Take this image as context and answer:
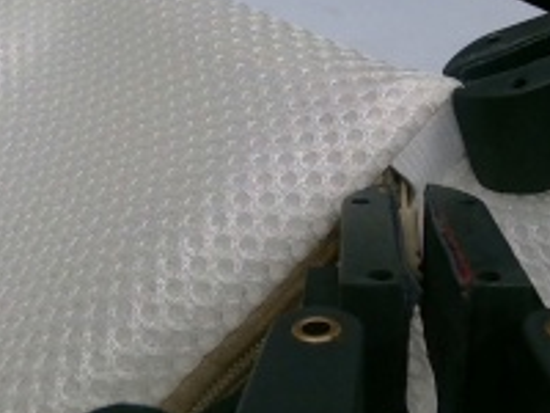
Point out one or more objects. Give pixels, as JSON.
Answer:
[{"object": "zipper", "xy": [235, 370]}]

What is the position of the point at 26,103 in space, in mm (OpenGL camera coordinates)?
(-82, 35, -212)

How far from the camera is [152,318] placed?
0.116 meters

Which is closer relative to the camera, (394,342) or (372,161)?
(394,342)

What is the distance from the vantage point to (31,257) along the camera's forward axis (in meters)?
0.168

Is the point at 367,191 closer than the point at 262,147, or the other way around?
the point at 367,191

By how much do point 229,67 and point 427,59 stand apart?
12.8 centimetres

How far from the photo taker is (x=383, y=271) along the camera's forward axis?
7.9cm

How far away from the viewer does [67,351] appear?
0.411 ft

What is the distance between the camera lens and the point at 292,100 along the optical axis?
0.144m

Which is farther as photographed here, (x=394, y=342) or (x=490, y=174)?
(x=490, y=174)

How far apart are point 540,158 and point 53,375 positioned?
114 mm

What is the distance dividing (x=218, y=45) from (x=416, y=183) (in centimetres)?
7.8

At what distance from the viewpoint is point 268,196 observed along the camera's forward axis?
124 millimetres

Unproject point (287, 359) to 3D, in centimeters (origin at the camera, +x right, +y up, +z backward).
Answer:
(0.2, -1.7, -6.5)

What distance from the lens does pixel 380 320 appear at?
75mm

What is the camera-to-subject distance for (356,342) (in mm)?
66
